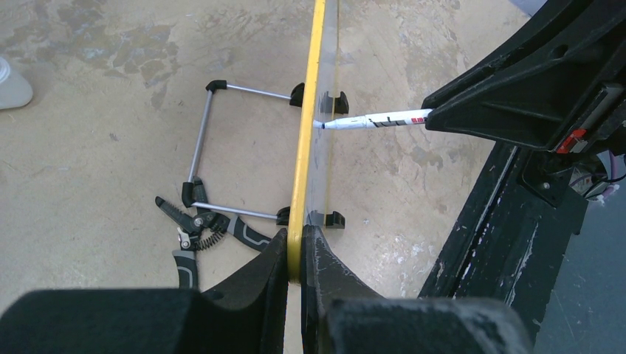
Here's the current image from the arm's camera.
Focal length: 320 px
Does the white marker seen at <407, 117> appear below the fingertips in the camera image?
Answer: no
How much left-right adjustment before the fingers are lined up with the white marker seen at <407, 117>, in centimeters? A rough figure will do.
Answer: right by 7
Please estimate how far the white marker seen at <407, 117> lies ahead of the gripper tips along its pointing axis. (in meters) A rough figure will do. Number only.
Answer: 0.10
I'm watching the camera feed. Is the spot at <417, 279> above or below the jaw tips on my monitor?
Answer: below
